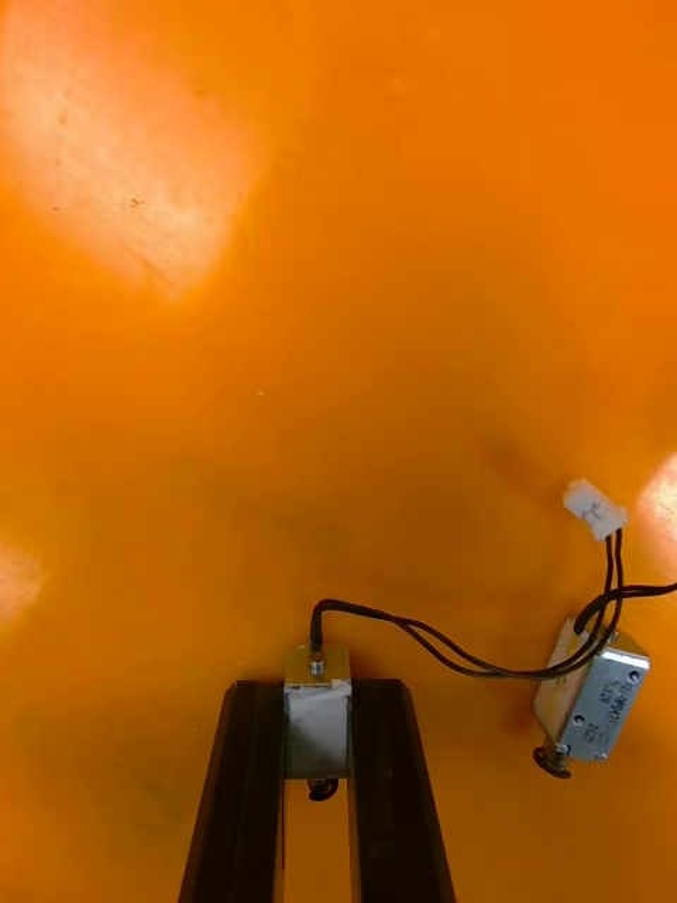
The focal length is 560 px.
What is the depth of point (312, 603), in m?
0.097
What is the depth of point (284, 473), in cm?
9.1
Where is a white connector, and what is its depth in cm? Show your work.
Position in the image: (595, 510)
Endpoints: (572, 484), (617, 531)
Size in pixels = √((617 - 572)² + (531 - 484)²) = 65 px
Actual size ≈ 1.0 cm
Distance = focal length · actual size / size in pixels = 560 · 1.0 / 65 = 8.6 cm
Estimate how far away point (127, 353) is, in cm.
8.5
